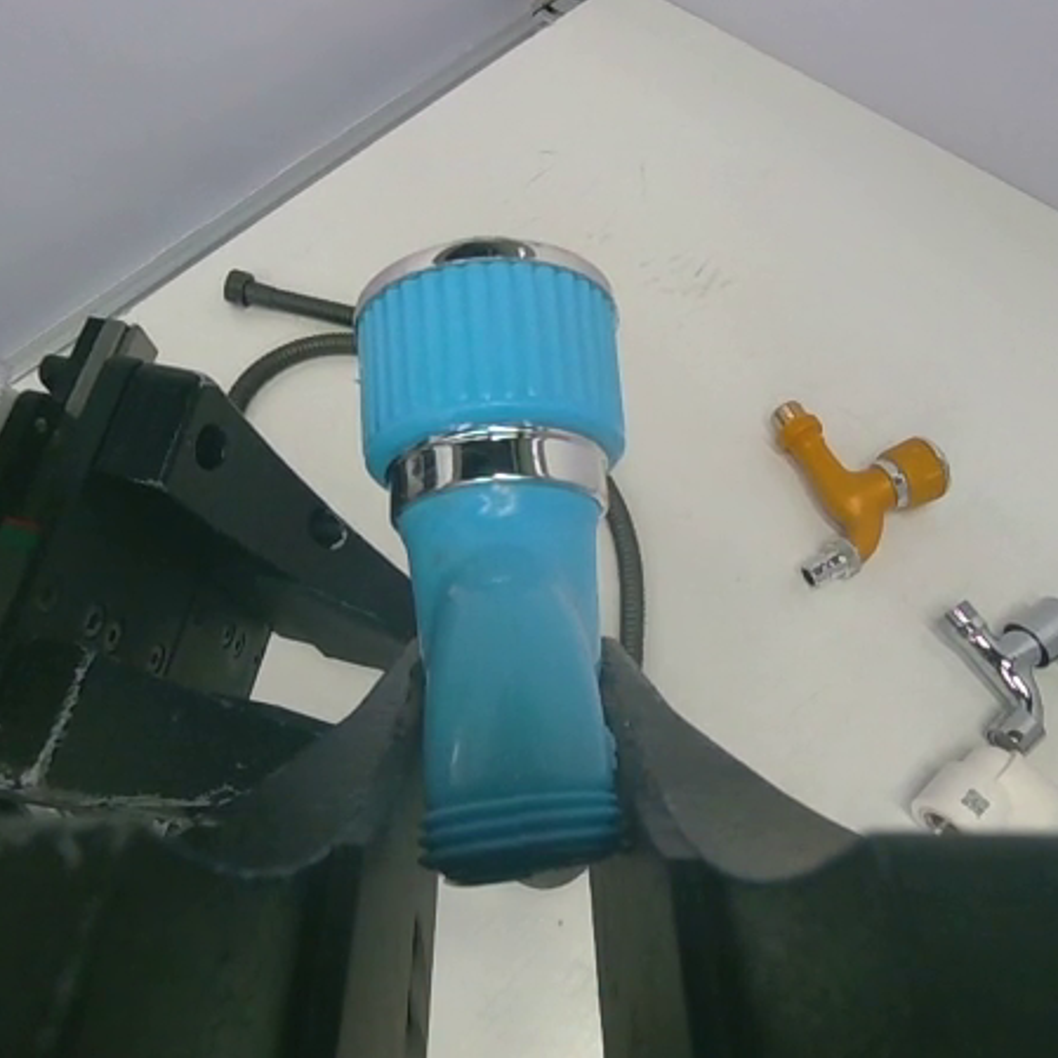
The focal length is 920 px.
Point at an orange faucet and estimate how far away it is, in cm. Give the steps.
Location: (906, 477)
Edges: (813, 492), (945, 466)
Size in pixels = √((945 − 813)² + (492 − 466)²) = 135 px
Real size ≈ 7.3 cm
Distance from the camera = focal length × real size / size in pixels = 920 × 7.3 / 135 = 49.7 cm
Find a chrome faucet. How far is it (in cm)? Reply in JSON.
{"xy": [1047, 635], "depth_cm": 48.4}
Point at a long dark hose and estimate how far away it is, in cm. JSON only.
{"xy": [267, 368], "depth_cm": 58.9}
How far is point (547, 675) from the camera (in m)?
0.11
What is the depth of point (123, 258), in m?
0.69
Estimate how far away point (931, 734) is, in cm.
48.6
